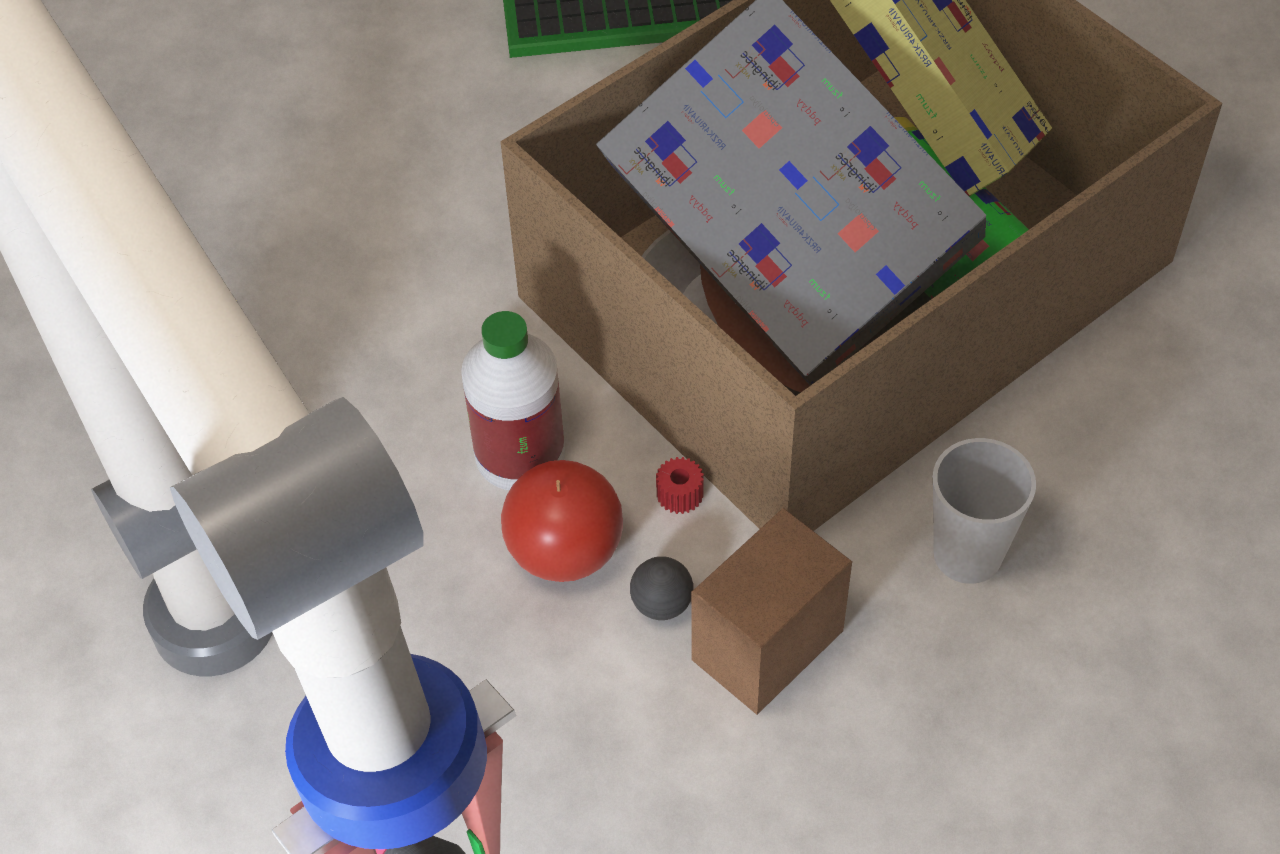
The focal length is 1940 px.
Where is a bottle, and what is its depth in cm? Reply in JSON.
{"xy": [512, 400], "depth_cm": 129.1}
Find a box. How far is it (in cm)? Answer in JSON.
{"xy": [794, 188], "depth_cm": 129.0}
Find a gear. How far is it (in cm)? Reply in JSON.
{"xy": [679, 485], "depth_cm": 134.7}
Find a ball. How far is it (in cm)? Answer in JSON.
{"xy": [661, 588], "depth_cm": 128.0}
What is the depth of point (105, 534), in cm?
136.1
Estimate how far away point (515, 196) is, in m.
1.371
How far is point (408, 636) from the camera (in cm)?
130.9
